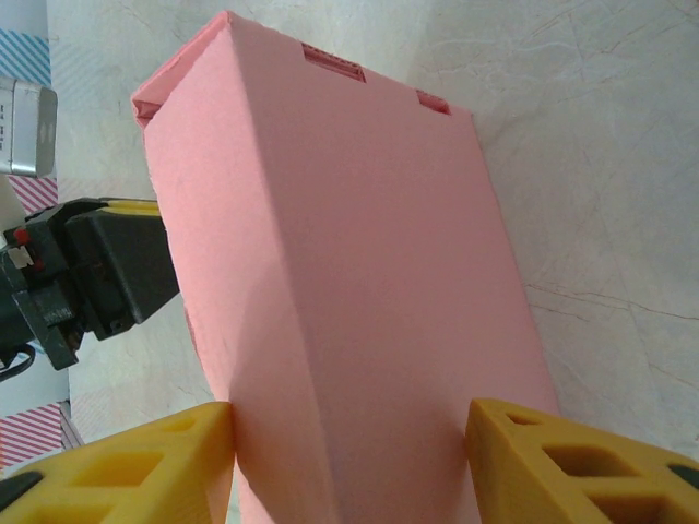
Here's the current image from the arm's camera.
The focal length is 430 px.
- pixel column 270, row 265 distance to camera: 0.077 meters
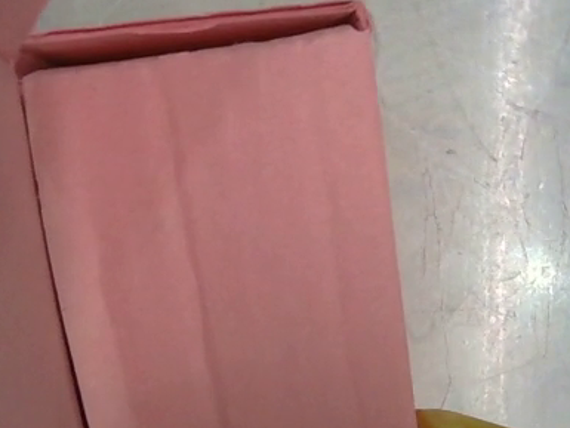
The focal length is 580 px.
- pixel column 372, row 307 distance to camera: 0.074 meters
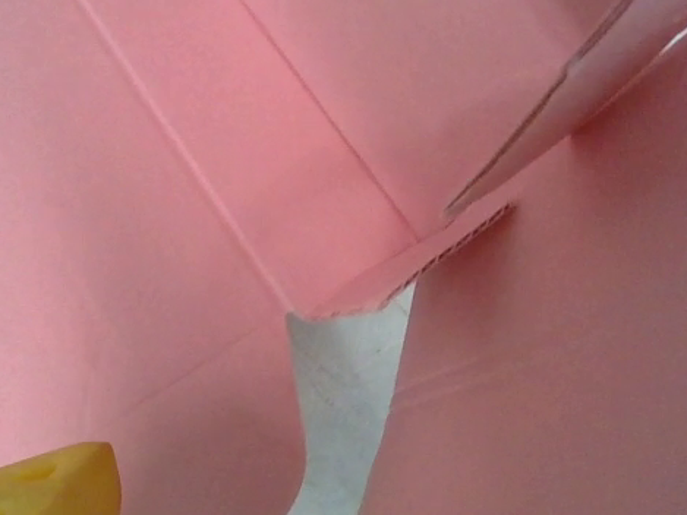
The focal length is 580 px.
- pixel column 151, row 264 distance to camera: 0.154 meters
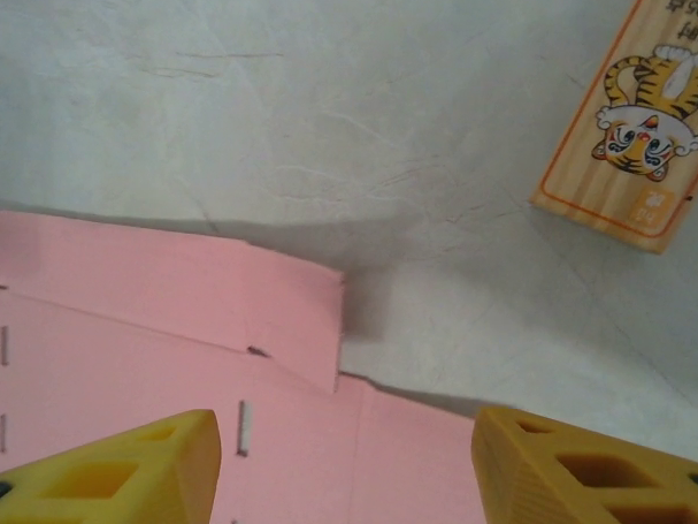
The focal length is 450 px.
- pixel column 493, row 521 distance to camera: 0.084 meters
